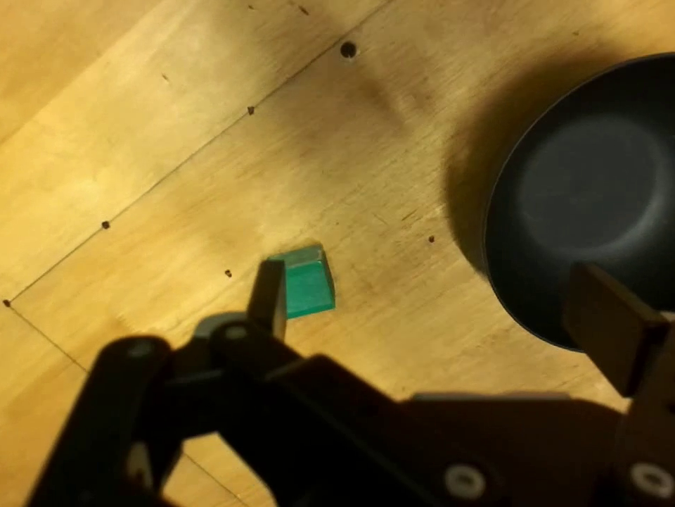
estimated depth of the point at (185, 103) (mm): 349
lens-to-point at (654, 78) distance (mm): 316
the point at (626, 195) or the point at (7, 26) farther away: point at (626, 195)
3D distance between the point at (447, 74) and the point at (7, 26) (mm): 284
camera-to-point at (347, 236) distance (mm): 390
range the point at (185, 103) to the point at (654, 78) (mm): 297
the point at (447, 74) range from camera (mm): 347
